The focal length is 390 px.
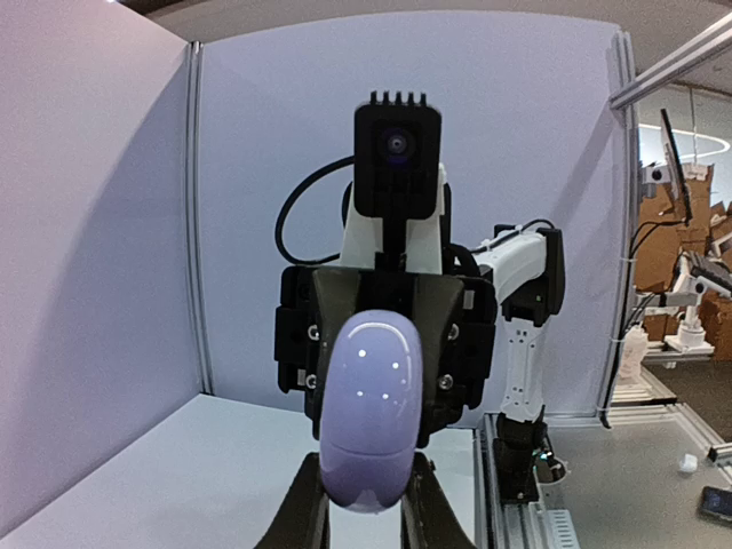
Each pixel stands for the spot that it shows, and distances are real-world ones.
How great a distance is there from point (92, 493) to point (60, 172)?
0.578 m

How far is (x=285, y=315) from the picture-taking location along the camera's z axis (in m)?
0.176

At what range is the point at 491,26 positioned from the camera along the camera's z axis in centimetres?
70.9

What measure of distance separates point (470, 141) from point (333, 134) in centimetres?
30.0

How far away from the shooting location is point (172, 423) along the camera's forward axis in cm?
78.7

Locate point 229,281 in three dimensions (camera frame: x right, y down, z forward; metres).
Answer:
(-0.339, 0.033, 0.948)

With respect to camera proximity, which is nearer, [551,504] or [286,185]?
[551,504]

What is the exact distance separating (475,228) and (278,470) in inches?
24.76

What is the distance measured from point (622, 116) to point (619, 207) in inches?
8.05

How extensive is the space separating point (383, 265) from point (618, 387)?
42.50 inches

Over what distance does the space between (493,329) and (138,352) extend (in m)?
0.825

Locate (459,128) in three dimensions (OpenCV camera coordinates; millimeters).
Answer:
(203, -296, 770)

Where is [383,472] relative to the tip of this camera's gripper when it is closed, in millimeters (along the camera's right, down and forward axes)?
(4, -13, -23)

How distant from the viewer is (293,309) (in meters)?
0.178

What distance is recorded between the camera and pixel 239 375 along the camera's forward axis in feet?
3.258

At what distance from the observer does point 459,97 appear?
0.758 meters

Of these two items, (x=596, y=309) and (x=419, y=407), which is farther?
(x=596, y=309)

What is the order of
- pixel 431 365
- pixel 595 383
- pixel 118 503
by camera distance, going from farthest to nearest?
pixel 595 383
pixel 118 503
pixel 431 365

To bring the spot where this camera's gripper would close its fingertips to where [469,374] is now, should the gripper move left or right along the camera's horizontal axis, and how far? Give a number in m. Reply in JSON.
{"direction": "right", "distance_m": 0.049}

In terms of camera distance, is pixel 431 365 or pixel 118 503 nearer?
pixel 431 365

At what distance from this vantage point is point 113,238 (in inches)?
26.79

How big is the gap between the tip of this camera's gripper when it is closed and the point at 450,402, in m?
0.073

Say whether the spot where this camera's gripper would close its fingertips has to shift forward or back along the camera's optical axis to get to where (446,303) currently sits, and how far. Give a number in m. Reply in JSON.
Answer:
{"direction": "forward", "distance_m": 0.054}

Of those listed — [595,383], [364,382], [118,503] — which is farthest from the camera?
[595,383]

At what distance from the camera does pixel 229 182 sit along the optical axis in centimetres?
90.5

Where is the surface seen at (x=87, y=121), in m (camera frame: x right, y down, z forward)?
(-0.520, -0.277, 0.572)

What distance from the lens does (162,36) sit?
73.3 cm
